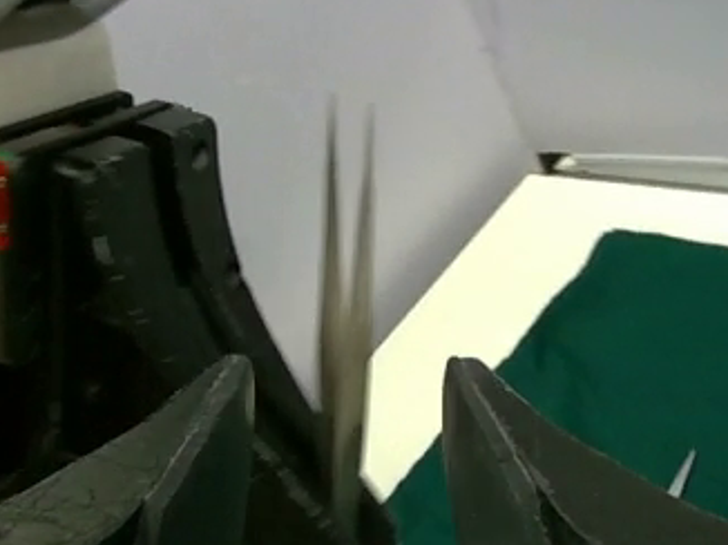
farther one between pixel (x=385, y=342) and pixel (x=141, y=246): pixel (x=385, y=342)
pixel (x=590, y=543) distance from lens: 71 mm
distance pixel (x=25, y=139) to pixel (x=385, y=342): 609 mm
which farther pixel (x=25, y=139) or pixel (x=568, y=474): pixel (x=25, y=139)
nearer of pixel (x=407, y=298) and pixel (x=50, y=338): pixel (x=50, y=338)
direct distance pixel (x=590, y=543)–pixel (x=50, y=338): 155 mm
